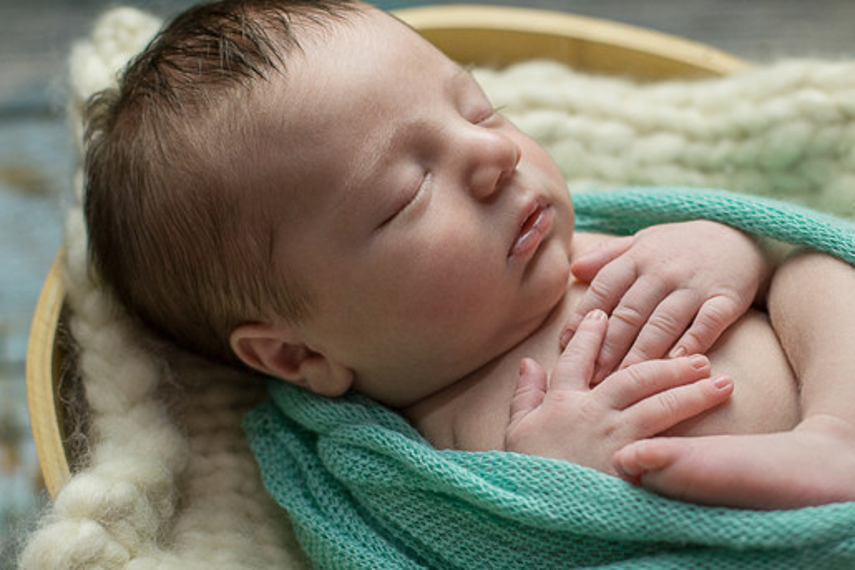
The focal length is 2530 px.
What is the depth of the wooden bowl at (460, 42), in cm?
74.0
